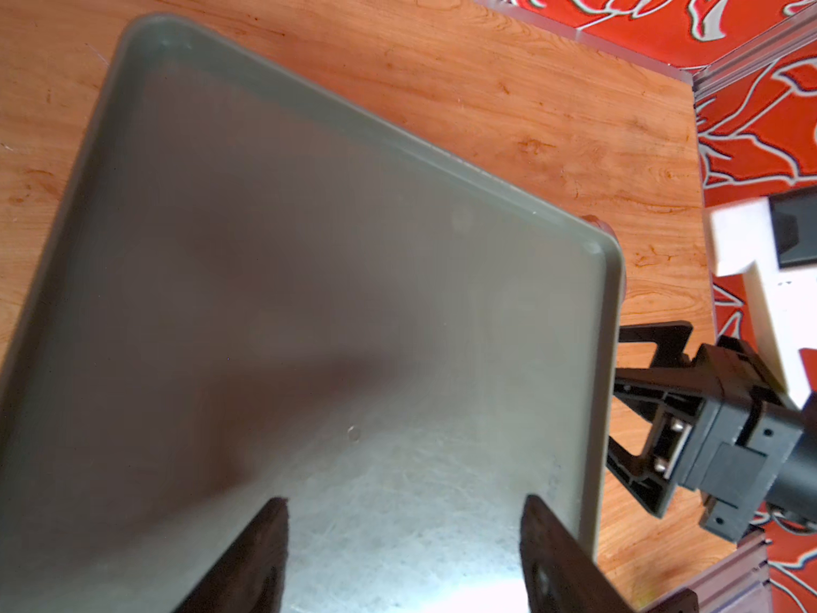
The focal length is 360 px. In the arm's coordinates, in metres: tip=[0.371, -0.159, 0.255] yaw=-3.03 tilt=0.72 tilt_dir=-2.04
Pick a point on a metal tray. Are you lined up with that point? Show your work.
Metal tray: at (314, 320)
Where the gripper would land if it went straight down: (359, 474)
Offset right in the image: about -0.018 m
Offset up in the image: about 0.050 m
Image right, in the arm's axes = (cos(yaw), sin(yaw)) = (cos(-3.03), sin(-3.03)) = (-0.994, -0.111)
Image up, in the arm's axes = (-sin(yaw), cos(yaw)) = (0.111, -0.994)
Move = offset right * image right + offset up * image up = -0.018 * (-0.994, -0.111) + 0.050 * (0.111, -0.994) = (0.023, -0.048) m
New position = tip + move = (0.371, -0.159) + (0.023, -0.048) = (0.394, -0.207) m
Length of the move = sqrt(0.023^2 + (-0.048)^2) = 0.053 m
Lined up (within 0.02 m)? 0.053 >= 0.02, so no
